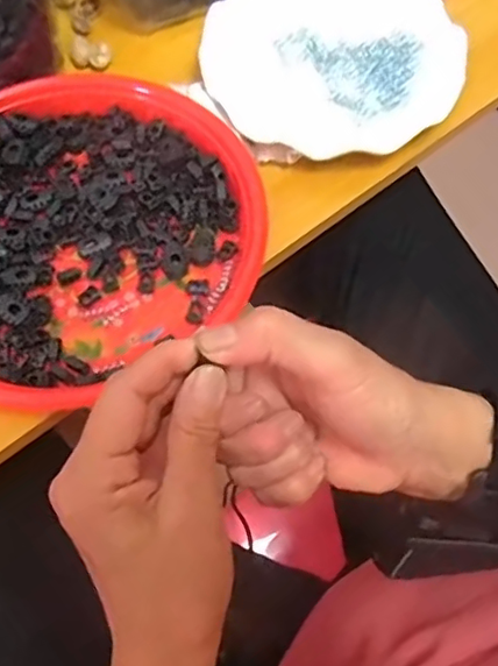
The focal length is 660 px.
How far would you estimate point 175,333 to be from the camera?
0.407 m

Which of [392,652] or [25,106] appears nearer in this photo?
[392,652]

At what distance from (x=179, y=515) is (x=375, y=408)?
0.089 metres

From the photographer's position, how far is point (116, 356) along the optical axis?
1.313ft

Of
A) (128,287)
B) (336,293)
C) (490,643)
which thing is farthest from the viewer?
(336,293)

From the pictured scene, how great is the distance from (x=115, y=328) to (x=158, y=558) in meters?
0.198

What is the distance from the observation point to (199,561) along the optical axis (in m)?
0.248

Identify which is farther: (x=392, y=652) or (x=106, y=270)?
(x=106, y=270)

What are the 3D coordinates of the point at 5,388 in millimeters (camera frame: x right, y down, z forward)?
(-139, 32, 374)

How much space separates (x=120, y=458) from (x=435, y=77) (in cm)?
37.2

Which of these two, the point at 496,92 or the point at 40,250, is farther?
the point at 496,92

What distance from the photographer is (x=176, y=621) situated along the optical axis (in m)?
0.238

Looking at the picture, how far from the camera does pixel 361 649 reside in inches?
13.00

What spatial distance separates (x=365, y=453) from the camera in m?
0.287

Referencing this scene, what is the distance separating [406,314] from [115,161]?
0.238 metres

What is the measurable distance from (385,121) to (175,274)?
0.621ft

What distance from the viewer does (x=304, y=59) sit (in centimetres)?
51.0

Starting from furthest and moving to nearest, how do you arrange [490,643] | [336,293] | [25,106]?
[336,293] > [25,106] > [490,643]

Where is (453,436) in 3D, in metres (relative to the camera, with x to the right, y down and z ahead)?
(0.088, 0.045, 0.286)

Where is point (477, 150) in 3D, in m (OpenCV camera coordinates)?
(0.381, -0.302, 1.134)

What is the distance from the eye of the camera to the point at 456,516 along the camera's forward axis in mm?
317

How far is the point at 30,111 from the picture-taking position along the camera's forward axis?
1.533 feet

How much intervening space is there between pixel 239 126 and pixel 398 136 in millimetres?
110
